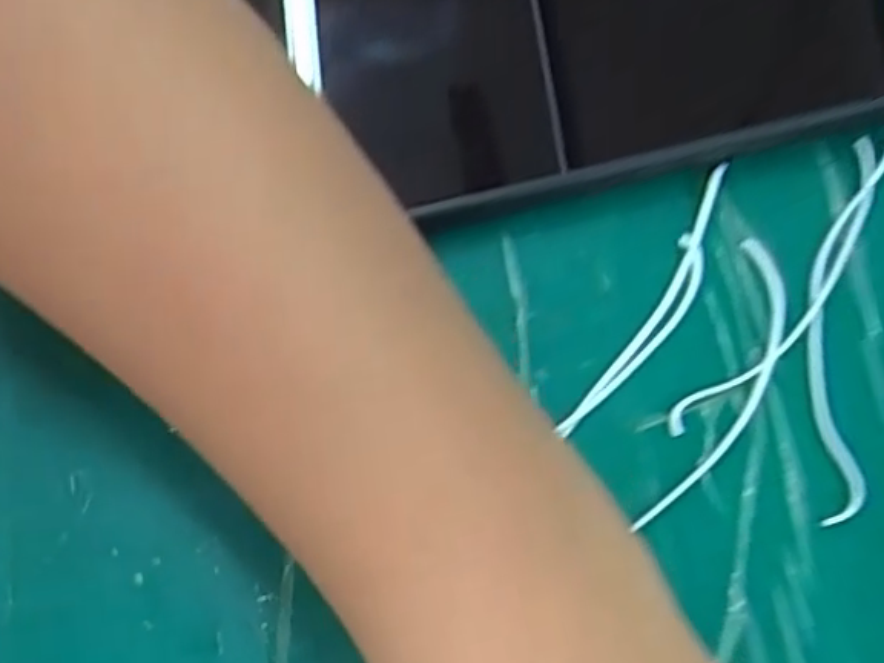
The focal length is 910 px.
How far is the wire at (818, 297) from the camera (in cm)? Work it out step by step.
Endpoints: (856, 143), (842, 524)
Physical span ≈ 8.7 cm
Apparent span = √((856 − 842)² + (524 − 143)²) = 381 px
Distance from the camera = focal length × physical span / apparent span = 910 × 8.7 / 381 = 20.8 cm
